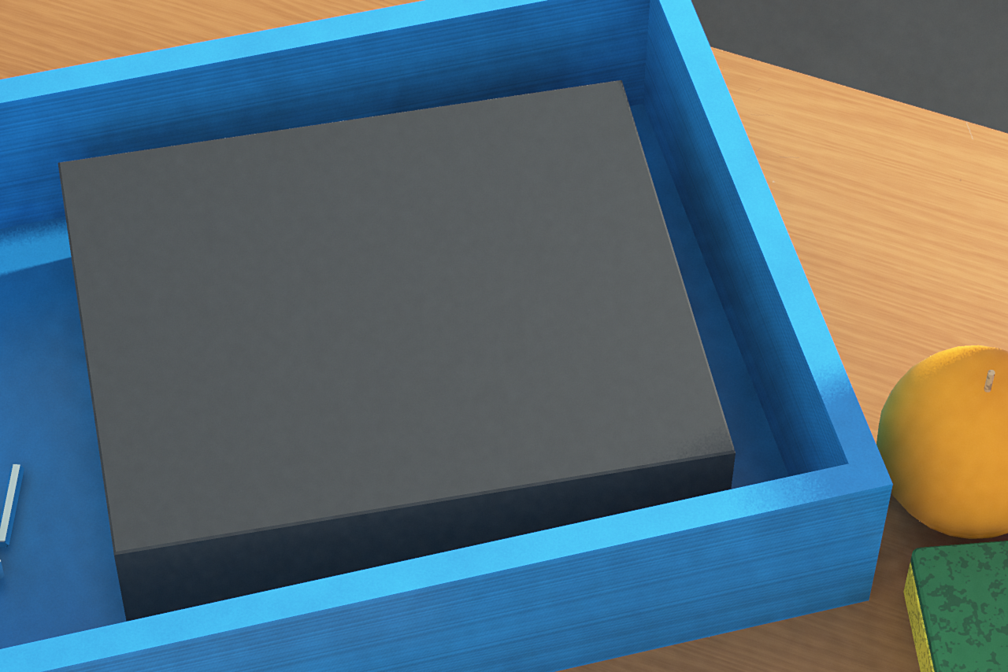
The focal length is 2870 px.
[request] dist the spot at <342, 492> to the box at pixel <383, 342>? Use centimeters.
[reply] approx. 6.6 cm
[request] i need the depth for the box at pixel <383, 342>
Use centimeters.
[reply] approx. 103.2 cm
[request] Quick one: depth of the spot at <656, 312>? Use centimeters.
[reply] approx. 104.1 cm
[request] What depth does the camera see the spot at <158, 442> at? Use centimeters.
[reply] approx. 100.4 cm
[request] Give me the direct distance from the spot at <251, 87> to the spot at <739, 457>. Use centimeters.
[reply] approx. 23.6 cm
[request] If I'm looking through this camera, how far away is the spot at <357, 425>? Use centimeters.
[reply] approx. 101.0 cm
